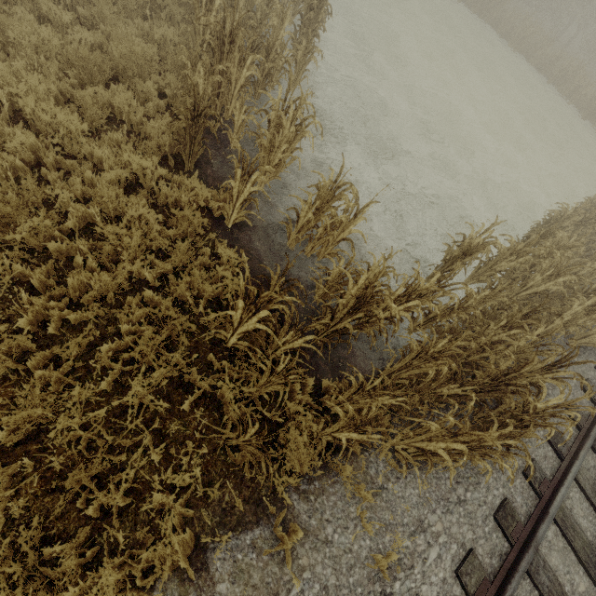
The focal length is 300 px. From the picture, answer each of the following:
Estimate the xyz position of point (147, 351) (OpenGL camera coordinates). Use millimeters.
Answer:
(-1924, -685, -3812)

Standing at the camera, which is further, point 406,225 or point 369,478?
point 406,225

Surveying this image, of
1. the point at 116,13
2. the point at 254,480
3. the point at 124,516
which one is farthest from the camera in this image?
the point at 116,13

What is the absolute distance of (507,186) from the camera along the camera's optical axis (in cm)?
1221

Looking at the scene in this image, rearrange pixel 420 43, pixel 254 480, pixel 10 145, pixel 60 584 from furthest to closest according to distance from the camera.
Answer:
pixel 420 43
pixel 10 145
pixel 254 480
pixel 60 584

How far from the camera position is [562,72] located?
2253 cm

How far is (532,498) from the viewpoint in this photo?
4.66 meters

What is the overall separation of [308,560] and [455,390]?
3.02 meters

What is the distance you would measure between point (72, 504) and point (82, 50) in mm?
6779

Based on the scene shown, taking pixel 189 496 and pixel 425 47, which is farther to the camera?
pixel 425 47

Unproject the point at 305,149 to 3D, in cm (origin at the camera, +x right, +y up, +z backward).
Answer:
(20, 381, -765)

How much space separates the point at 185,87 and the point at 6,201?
409 centimetres

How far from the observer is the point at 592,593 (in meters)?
4.34

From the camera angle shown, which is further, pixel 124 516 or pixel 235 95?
pixel 235 95

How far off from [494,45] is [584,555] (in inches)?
1263

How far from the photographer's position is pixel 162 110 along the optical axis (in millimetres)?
6109

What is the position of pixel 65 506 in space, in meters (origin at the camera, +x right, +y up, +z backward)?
(-2.46, -2.20, -3.15)

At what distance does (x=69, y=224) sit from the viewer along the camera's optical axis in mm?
4180

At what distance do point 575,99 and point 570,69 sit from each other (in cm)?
261

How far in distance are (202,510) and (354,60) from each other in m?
14.4

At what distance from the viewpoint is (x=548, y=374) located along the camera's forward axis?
4.66 metres

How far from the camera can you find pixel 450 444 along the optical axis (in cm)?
345

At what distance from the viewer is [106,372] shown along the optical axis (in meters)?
3.81
